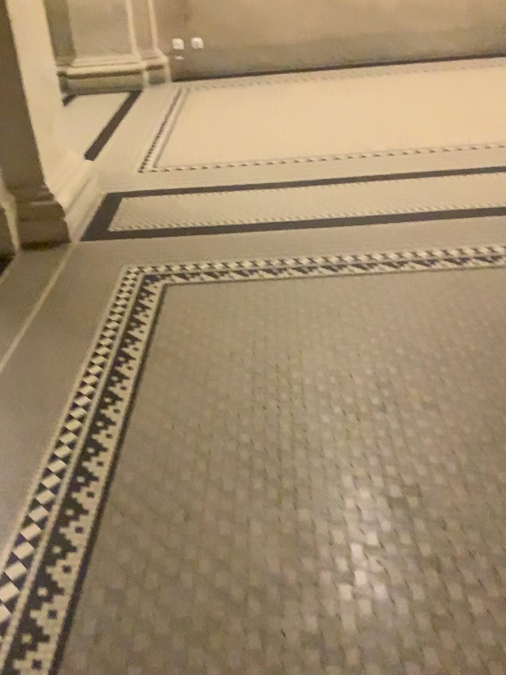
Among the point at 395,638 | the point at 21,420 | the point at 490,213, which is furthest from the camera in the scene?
the point at 490,213

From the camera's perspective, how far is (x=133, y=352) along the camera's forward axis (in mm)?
2488

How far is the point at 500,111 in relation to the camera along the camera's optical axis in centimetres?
485

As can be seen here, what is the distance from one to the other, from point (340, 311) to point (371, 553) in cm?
116

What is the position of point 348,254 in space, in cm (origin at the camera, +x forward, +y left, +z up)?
(310, -41, 36)

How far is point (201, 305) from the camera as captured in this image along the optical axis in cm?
277

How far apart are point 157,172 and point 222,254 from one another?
131 cm

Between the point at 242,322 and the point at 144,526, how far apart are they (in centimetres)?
103

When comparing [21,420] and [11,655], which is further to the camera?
[21,420]

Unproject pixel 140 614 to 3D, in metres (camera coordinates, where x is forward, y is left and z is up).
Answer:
(1.55, 0.24, -0.60)

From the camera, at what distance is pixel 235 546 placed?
1707 mm

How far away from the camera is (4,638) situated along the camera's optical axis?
4.99ft

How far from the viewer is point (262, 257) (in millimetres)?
3125

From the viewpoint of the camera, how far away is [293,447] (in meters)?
2.01

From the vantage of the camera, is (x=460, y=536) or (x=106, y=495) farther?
(x=106, y=495)

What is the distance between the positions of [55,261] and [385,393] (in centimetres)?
174

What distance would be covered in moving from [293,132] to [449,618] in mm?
3785

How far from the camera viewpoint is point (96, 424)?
2152 mm

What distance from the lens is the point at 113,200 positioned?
3.91m

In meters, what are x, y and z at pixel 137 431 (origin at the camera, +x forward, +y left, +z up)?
(2.11, 0.34, -0.28)

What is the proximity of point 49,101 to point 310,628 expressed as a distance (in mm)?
2973

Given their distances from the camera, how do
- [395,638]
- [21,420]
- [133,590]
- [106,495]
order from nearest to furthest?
1. [395,638]
2. [133,590]
3. [106,495]
4. [21,420]

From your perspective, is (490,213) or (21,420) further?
(490,213)
